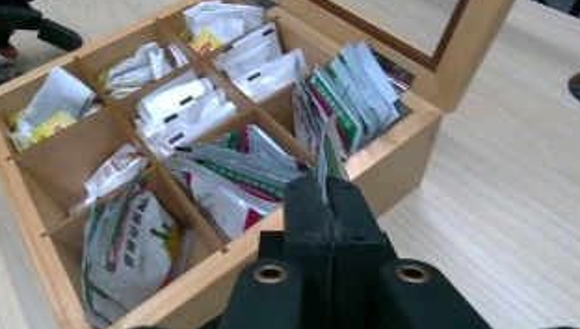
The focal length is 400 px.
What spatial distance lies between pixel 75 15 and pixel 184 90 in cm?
29.9

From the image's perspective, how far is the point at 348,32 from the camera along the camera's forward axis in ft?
0.921

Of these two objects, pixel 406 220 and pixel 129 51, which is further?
pixel 129 51

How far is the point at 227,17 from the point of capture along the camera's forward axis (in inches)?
12.76

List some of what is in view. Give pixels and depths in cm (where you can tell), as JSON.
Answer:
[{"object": "packet", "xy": [320, 158]}, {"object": "box", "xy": [28, 183], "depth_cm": 24.3}]

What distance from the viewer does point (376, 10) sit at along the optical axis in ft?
1.460

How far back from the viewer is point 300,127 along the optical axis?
0.264 meters

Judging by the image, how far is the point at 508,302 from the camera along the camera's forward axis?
243 mm

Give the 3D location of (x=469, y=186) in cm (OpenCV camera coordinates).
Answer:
(13.1, 1.7, 29.6)

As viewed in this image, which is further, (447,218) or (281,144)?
(447,218)

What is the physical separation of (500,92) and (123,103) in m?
0.306

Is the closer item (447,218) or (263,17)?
(447,218)

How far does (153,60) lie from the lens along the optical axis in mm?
299

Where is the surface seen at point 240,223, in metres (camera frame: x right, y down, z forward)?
(-0.027, 0.033, 0.220)

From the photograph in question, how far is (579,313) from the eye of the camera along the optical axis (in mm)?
237

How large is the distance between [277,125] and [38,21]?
1.043ft

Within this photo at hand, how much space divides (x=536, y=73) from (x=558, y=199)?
137 mm

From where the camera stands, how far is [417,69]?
9.84 inches
